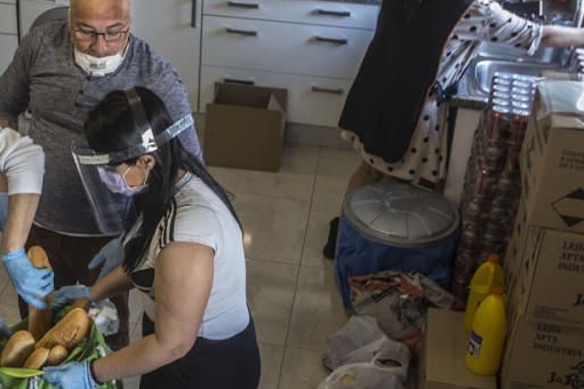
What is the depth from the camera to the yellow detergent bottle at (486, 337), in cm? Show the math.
Edges: (496, 286), (481, 376)
Actual span across the view: about 27.0 cm
Apparent span = sqrt((496 - 481)^2 + (376 - 286)^2) = 91 px
Focal length: about 930 px
Distance = focal length * actual span / apparent span = 930 * 27.0 / 91 = 275.9 cm
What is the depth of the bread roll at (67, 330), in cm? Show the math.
Edges: (41, 347), (81, 307)
Actual span across the view: about 12.3 cm
Apparent span = sqrt((81 - 41)^2 + (347 - 307)^2) = 57 px
Distance = focal length * actual span / apparent span = 930 * 12.3 / 57 = 200.7 cm
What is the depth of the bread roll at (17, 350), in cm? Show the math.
Edges: (28, 331), (2, 367)
Actual span across the view: about 9.5 cm
Apparent span = sqrt((28 - 2)^2 + (367 - 331)^2) = 44 px
Distance = focal length * actual span / apparent span = 930 * 9.5 / 44 = 200.8 cm
